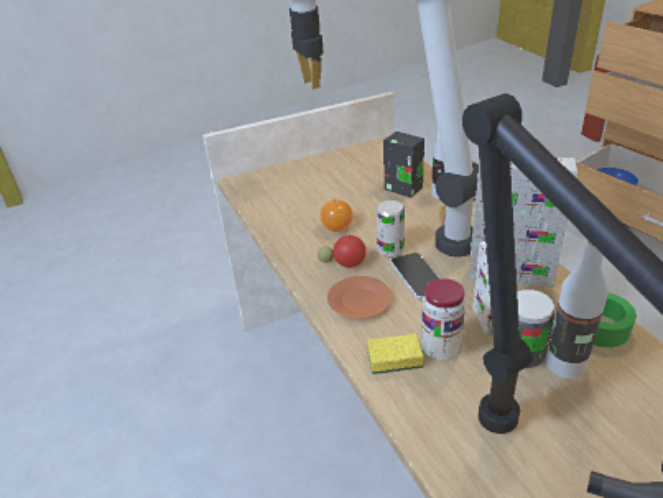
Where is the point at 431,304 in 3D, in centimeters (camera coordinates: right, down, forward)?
(18.2, 10.1, 108.4)

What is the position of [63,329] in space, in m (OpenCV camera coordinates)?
(-0.956, 0.290, 2.219)

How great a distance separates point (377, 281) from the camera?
1.342 m

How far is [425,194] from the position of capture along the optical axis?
65.38 inches

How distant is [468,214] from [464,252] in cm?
9.2

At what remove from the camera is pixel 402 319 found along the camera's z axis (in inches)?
49.47

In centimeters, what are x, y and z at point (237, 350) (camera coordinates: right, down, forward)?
(-31.7, 34.8, 206.8)

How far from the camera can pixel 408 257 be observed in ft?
4.655

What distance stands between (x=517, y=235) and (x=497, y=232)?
44.8 centimetres

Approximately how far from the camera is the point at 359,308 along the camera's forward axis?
1.289m

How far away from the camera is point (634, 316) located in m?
1.147

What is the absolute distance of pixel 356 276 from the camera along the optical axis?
1359 millimetres

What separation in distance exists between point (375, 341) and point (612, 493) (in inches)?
20.16

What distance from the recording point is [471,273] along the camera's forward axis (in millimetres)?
1334

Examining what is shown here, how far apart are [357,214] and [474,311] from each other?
47.0 centimetres

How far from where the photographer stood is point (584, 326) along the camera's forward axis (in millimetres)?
1016
